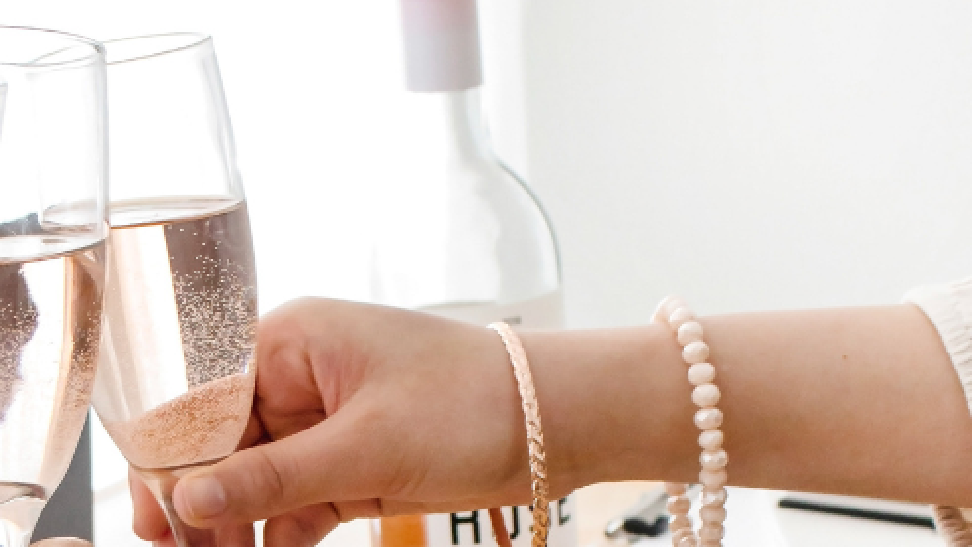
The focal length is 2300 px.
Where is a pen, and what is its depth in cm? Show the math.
Pixel: (856, 512)
Endpoints: (779, 502), (935, 524)
Size in the image = √((935 - 779)² + (524 - 502)²) = 158 px
Actual size ≈ 6.2 cm
Distance = focal length · actual size / size in the image = 2300 · 6.2 / 158 = 90.3 cm
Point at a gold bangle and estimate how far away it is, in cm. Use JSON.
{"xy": [534, 468], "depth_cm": 63.5}
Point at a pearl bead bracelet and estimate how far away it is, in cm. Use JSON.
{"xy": [710, 453], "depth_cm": 64.7}
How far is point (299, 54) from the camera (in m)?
1.121
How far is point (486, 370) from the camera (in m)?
0.634
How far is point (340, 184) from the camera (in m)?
1.176
